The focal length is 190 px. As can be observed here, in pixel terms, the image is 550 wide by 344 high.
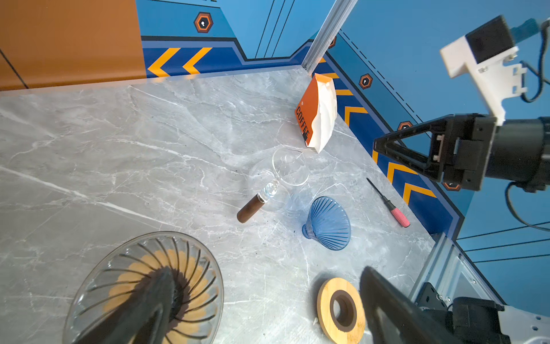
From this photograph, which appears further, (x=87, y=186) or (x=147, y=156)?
(x=147, y=156)

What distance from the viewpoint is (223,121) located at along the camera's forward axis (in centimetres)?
48.2

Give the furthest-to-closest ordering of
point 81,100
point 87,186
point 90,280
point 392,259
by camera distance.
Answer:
point 392,259 > point 81,100 > point 87,186 > point 90,280

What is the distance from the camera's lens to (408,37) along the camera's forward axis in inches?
21.50

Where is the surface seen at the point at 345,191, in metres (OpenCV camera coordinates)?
(0.214, 0.060, 0.534)

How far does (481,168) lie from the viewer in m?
0.180

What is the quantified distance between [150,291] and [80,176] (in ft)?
1.166

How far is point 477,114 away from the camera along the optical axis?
188 millimetres

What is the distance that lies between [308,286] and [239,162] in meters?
0.280

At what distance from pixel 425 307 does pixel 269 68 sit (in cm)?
75.6

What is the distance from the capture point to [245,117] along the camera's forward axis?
515 mm

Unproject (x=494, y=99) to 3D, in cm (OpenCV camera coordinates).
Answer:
(21.5, -6.1, 18.2)

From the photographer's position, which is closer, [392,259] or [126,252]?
[126,252]

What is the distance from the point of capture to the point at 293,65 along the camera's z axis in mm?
729

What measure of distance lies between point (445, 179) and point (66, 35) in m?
0.605

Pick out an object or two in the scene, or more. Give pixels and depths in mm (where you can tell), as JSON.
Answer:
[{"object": "orange pack", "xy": [318, 113], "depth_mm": 496}, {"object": "clear ribbed dripper", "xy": [142, 285]}]

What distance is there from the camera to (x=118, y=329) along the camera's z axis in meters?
0.060

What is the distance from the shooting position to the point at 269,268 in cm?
36.5
